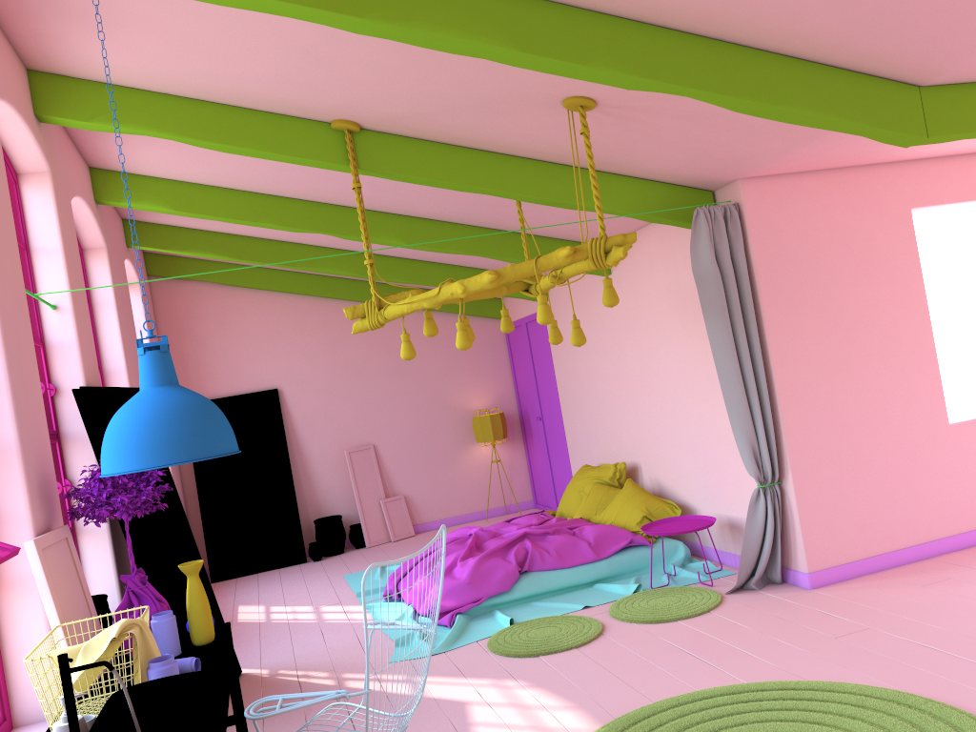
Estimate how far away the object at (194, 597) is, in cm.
399.7
